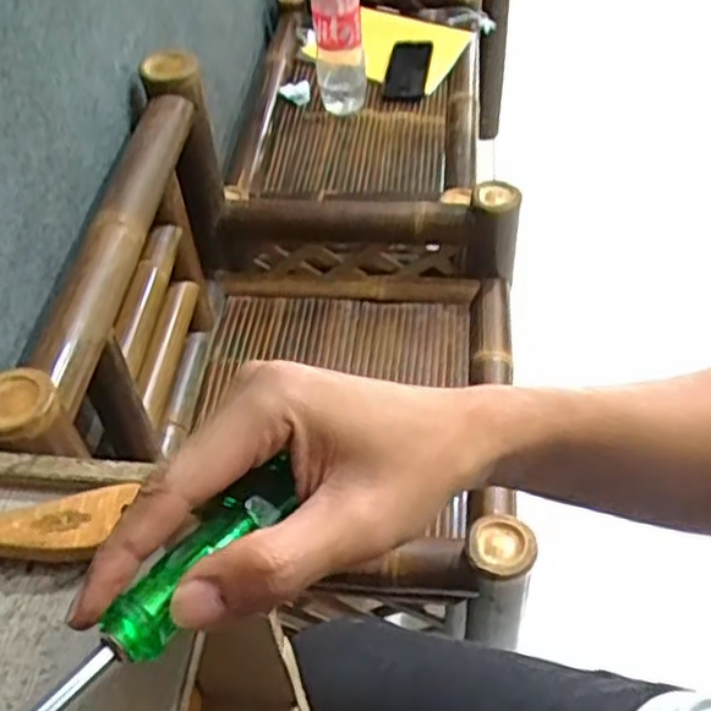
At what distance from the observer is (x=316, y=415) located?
10.83 inches

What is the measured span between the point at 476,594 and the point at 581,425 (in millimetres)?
535

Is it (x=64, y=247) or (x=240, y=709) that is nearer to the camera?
(x=240, y=709)

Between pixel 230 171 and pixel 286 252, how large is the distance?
0.262 m

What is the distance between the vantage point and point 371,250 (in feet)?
3.951

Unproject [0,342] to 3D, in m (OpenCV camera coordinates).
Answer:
(-0.336, -0.013, 0.775)

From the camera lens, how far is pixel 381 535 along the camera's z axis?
10.85 inches

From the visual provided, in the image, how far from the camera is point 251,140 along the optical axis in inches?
55.97

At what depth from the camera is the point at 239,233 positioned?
1177 mm

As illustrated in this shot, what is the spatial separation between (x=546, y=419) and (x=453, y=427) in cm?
5.0

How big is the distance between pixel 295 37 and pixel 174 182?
636mm

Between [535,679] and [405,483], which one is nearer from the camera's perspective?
[405,483]

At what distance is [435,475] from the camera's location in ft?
0.970

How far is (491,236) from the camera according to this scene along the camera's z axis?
46.13 inches

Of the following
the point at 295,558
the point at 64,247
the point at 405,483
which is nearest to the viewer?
the point at 295,558

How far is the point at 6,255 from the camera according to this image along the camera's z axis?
776 millimetres

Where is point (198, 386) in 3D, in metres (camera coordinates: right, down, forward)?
(-0.213, 0.041, 1.115)

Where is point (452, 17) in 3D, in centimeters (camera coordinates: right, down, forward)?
(17.0, -59.4, 142.9)

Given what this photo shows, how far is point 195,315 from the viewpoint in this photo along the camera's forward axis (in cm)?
111.5

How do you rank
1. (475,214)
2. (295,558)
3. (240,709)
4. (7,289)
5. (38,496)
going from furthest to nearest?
(475,214), (7,289), (240,709), (38,496), (295,558)

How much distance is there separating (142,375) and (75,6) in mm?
413

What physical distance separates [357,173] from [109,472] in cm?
105.7
